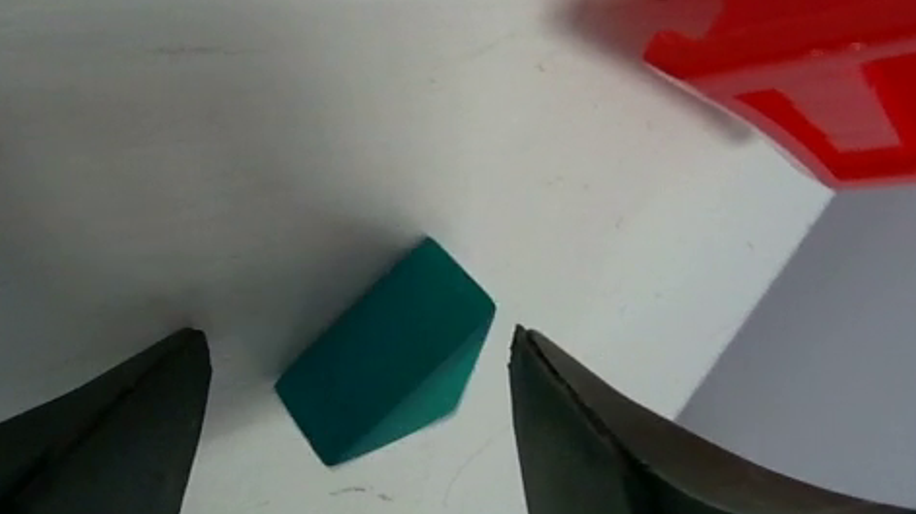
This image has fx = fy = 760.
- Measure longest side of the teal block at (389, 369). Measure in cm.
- 5.0 cm.
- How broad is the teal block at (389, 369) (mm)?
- 34 mm.
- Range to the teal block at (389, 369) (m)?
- 0.165 m.
